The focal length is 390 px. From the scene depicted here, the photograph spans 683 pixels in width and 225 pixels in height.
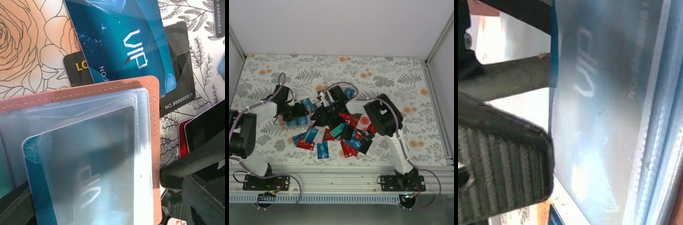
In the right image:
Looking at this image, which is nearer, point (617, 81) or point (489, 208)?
point (489, 208)

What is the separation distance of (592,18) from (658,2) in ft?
0.104

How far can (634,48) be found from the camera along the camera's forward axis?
0.094 meters

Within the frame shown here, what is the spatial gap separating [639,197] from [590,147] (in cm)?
2.8

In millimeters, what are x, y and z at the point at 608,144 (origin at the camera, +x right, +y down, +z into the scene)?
(11, 9, 113)

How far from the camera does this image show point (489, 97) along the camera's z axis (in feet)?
0.541

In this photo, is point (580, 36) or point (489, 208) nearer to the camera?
point (489, 208)

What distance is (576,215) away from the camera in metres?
0.184

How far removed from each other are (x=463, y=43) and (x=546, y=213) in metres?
0.112

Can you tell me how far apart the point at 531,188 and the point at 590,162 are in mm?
48

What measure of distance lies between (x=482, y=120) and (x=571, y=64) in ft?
0.198

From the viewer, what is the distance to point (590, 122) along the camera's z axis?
0.122 metres

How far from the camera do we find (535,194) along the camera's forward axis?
0.079 meters

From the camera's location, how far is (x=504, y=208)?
81 mm

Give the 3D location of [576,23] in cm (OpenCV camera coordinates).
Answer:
(0.2, -2.7, 12.1)

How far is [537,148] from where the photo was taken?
0.074 m

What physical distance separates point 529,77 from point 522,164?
0.083 m

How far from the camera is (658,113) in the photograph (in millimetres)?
89

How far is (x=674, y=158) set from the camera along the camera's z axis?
0.289 feet

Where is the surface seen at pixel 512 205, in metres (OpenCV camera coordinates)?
(-0.011, 0.018, 0.080)
